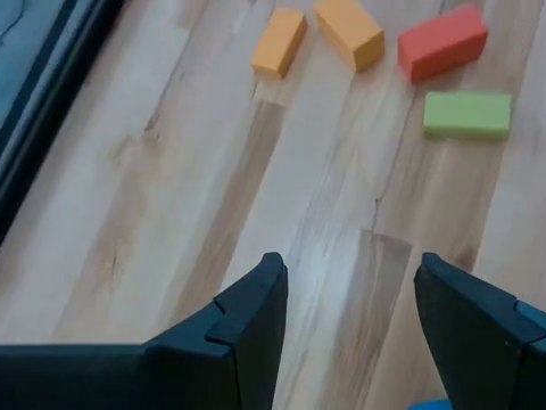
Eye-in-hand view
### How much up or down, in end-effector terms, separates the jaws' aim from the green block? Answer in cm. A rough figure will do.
up by 3

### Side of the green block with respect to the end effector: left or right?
right

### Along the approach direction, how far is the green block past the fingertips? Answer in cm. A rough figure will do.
18

